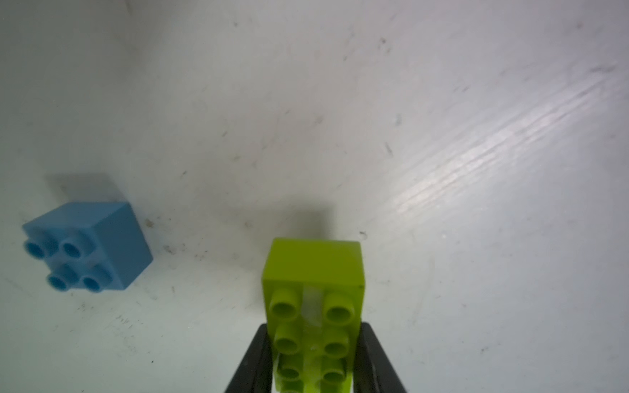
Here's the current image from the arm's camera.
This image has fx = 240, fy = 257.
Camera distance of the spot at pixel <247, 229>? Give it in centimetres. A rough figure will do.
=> 11
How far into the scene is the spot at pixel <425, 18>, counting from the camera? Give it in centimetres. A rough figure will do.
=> 7
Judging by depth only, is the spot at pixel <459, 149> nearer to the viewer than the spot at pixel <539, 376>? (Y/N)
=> Y
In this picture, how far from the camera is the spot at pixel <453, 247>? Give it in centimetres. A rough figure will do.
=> 10
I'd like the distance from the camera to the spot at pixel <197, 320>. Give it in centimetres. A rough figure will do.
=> 14
